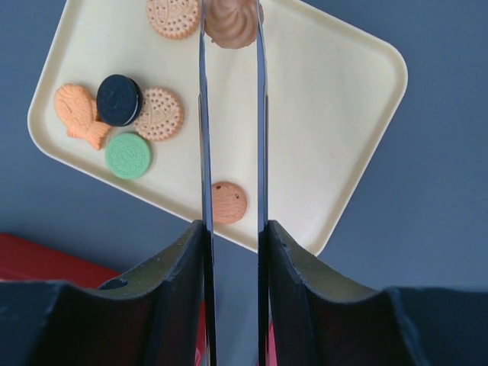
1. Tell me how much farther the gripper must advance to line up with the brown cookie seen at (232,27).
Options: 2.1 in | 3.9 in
3.9 in
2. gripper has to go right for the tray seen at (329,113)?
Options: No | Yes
Yes
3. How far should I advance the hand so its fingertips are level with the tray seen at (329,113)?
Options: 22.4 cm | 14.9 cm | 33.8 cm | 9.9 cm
14.9 cm
